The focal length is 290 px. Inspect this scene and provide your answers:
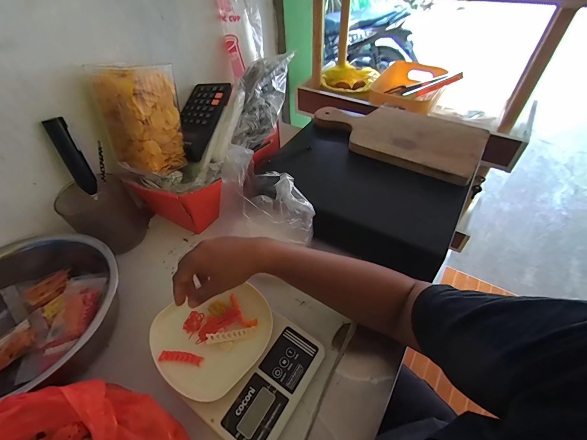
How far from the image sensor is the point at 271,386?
0.378 m

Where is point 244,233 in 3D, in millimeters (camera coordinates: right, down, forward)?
(-76, 22, 460)

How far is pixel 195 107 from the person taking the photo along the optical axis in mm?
617

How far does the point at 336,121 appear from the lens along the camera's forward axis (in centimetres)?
64.4

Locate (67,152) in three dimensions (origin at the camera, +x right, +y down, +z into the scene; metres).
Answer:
(-0.362, -0.109, 0.469)

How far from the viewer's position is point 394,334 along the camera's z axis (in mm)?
394

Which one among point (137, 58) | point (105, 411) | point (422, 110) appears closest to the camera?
point (105, 411)

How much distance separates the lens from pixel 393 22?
216.6 centimetres

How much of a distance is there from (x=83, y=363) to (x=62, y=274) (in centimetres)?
16.0

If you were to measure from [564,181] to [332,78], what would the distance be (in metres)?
1.866

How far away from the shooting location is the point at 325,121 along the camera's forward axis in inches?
25.92

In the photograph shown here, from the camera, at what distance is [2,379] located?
0.417 meters

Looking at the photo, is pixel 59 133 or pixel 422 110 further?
pixel 422 110

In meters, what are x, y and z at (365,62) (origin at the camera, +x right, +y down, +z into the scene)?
(0.607, -1.328, 2.469)

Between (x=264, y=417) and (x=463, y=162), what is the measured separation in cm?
49.9

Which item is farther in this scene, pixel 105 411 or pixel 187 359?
pixel 187 359

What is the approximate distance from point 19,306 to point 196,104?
18.61 inches

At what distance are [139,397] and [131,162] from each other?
1.226ft

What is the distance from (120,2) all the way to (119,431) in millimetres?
604

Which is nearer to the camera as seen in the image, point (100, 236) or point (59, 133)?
point (59, 133)

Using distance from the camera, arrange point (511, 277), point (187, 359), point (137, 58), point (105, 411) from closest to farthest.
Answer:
1. point (105, 411)
2. point (187, 359)
3. point (137, 58)
4. point (511, 277)

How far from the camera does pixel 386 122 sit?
606mm

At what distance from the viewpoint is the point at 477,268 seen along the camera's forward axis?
1.450m
